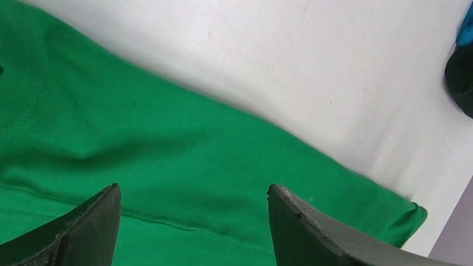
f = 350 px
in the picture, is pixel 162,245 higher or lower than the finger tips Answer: lower
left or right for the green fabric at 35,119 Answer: left
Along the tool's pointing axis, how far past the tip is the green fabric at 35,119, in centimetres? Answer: 4.5
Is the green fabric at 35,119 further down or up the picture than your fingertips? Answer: up
